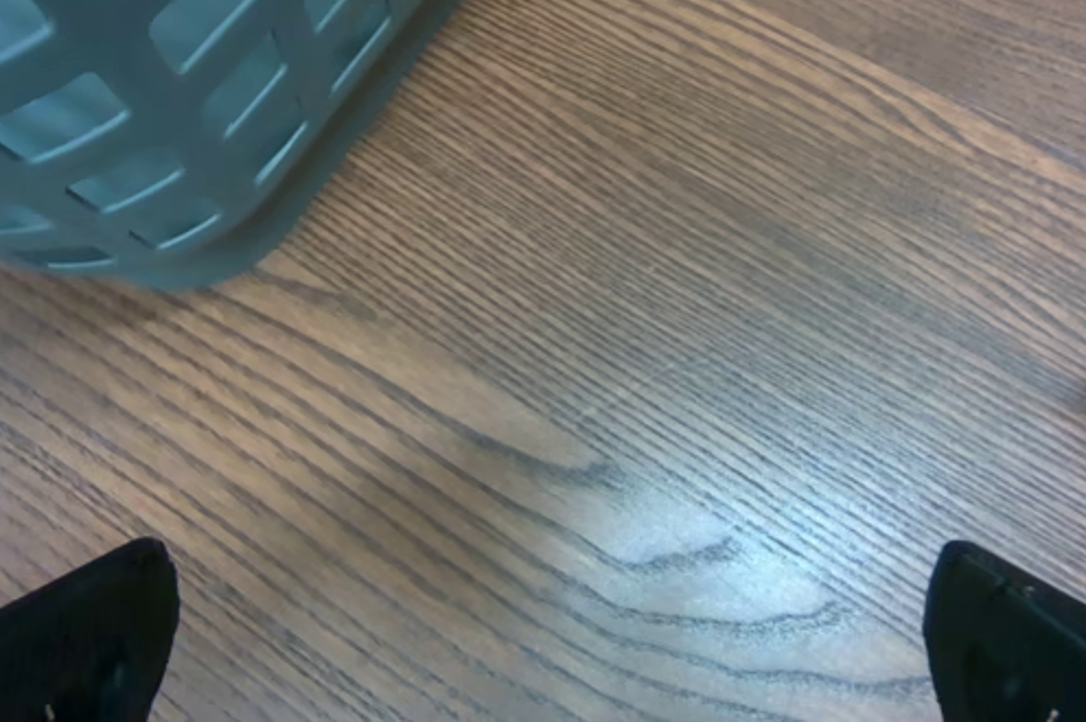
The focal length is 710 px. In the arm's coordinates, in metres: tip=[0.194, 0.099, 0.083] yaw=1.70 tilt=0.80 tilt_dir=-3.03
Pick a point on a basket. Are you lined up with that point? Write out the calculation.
Basket: at (224, 57)
Where the gripper would land if it went straight down: (530, 581)
Gap right in the picture ~ -0.056 m
Gap up in the picture ~ 0.088 m
Picture right, in the arm's axes = (cos(yaw), sin(yaw)) = (cos(1.70), sin(1.70)) = (-0.129, 0.992)
Picture up, in the arm's axes = (-sin(yaw), cos(yaw)) = (-0.992, -0.129)
Move = gap right * picture right + gap up * picture up = -0.056 * (-0.129, 0.992) + 0.088 * (-0.992, -0.129) = (-0.080, -0.067) m
Goal = tip + move = (0.194, 0.099) + (-0.080, -0.067) = (0.114, 0.032) m
Length of the move = sqrt((-0.080)**2 + (-0.067)**2) = 0.104 m
Lined up (within 0.02 m)? 0.104 >= 0.02, so no
